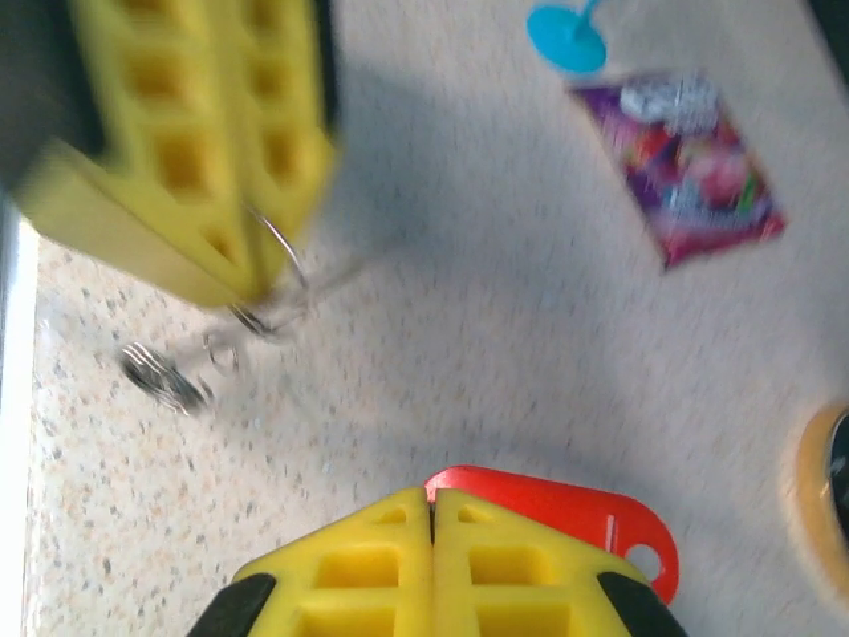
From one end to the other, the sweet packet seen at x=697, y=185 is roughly 153 millimeters.
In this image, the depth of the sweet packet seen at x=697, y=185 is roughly 377 millimeters.
